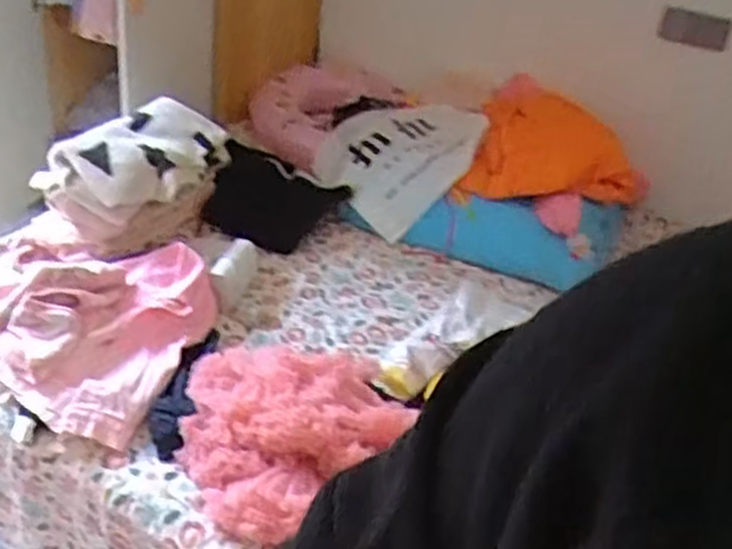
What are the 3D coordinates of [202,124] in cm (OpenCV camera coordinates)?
(-33.5, -30.8, 162.1)

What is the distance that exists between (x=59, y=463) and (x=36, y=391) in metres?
0.114

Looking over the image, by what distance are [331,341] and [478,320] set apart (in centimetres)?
31.6

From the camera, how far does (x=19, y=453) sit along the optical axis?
120.0 cm

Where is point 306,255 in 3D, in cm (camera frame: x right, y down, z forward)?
(-13.1, -4.1, 173.0)

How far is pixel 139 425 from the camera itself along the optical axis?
3.981ft

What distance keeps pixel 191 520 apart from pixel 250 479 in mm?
99

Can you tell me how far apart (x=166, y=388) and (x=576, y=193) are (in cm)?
102.7

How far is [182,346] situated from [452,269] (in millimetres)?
665

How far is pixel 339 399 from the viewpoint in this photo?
1.178 m

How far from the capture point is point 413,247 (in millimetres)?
1823

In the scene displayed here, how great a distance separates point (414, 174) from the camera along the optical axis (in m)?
1.882

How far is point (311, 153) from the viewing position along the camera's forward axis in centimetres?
197.7

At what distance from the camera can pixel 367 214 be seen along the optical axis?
1847mm

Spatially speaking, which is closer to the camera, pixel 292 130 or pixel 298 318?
pixel 298 318

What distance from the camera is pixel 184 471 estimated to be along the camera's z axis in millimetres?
1160

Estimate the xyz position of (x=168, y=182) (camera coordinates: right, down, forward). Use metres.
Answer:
(-0.385, -0.179, 1.540)

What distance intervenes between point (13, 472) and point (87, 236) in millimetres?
496

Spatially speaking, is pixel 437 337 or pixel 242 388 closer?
pixel 242 388

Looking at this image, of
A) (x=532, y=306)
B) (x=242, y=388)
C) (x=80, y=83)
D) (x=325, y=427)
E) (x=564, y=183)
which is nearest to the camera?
(x=325, y=427)

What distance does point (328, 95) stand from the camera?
2.198m

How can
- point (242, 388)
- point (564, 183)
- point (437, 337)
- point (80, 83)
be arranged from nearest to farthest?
point (242, 388) < point (437, 337) < point (564, 183) < point (80, 83)

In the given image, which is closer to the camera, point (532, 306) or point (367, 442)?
point (367, 442)
